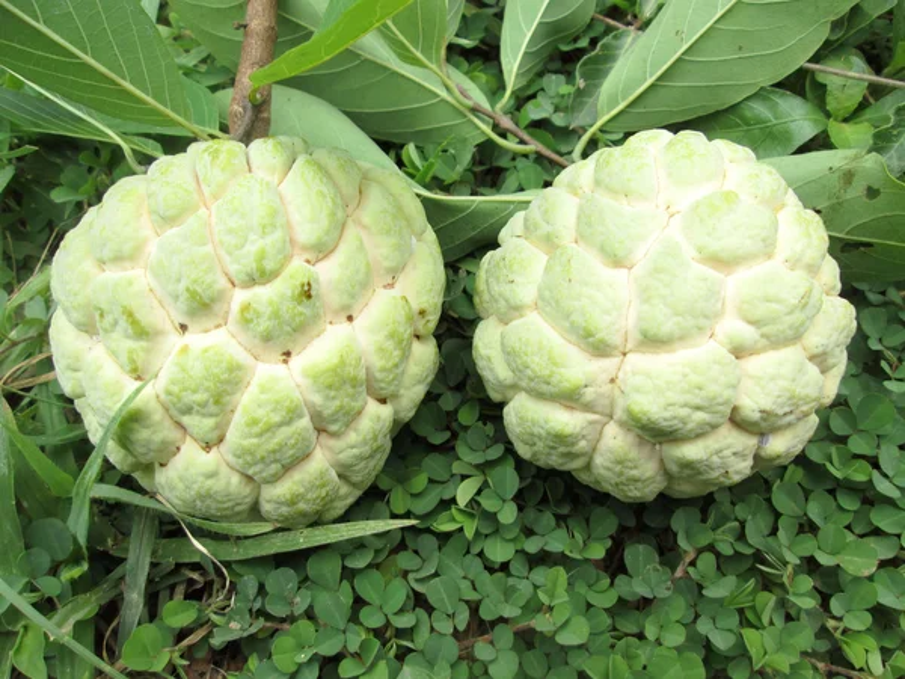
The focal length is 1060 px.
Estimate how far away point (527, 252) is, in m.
0.239
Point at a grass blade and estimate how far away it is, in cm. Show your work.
Position in the image: (266, 543)
Edges: (115, 553), (417, 522)
Size in the image = √((417 - 115)² + (553 - 522)²) = 304 px
True size ≈ 7.1 cm
Depth = focal length · true size / size in the image = 1060 · 7.1 / 304 = 24.8 cm
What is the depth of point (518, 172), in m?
0.286
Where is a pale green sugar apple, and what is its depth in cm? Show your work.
Position in the image: (249, 325)
Edges: (77, 403), (436, 240)
Size in the image = √((436 - 77)² + (403 - 240)²) = 394 px
True size ≈ 8.3 cm
Depth = focal length · true size / size in the image = 1060 · 8.3 / 394 = 22.3 cm
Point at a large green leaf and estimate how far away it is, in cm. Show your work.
Position in the image: (347, 136)
Edges: (223, 91), (495, 233)
Size in the image = √((495 - 223)² + (233 - 91)²) = 307 px
True size ≈ 7.8 cm
Depth = focal length · true size / size in the image = 1060 · 7.8 / 307 = 26.9 cm
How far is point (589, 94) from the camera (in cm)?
28.8
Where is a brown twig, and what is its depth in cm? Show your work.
Position in the image: (513, 129)
Edges: (457, 86), (567, 166)
Size in the image = √((567 - 457)² + (166 - 86)²) = 136 px
True size ≈ 3.7 cm
Depth = focal length · true size / size in the image = 1060 · 3.7 / 136 = 28.8 cm
